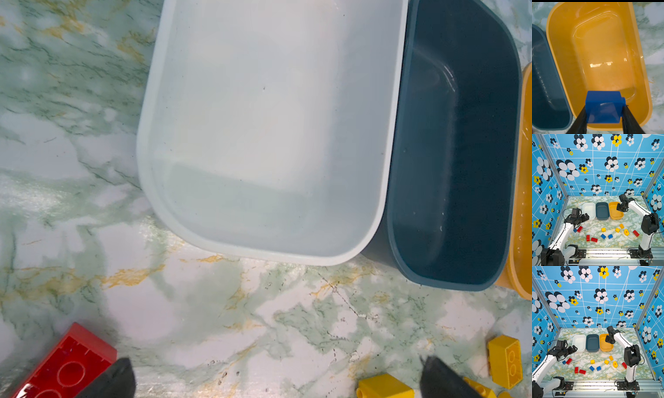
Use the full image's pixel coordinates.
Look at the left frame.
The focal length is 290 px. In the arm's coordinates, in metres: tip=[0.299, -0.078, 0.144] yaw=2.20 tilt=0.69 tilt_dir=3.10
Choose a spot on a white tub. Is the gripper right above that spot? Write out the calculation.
White tub: at (156, 97)
Going straight down, the gripper lands at: (187, 289)
Offset right in the image ≈ -0.030 m
Offset up in the image ≈ 0.103 m
Image right, in the arm's axes = (cos(yaw), sin(yaw)) = (cos(2.20), sin(2.20)) = (-0.589, 0.808)
Image up, in the arm's axes = (-sin(yaw), cos(yaw)) = (-0.808, -0.589)
Move = offset right × image right + offset up × image up = -0.030 × (-0.589, 0.808) + 0.103 × (-0.808, -0.589) = (-0.066, -0.085) m
New position = tip + move = (0.299, -0.078) + (-0.066, -0.085) = (0.233, -0.163) m
Length of the move = √((-0.066)² + (-0.085)²) = 0.108 m
Lined up (within 0.02 m)? 0.108 ≥ 0.02, so no
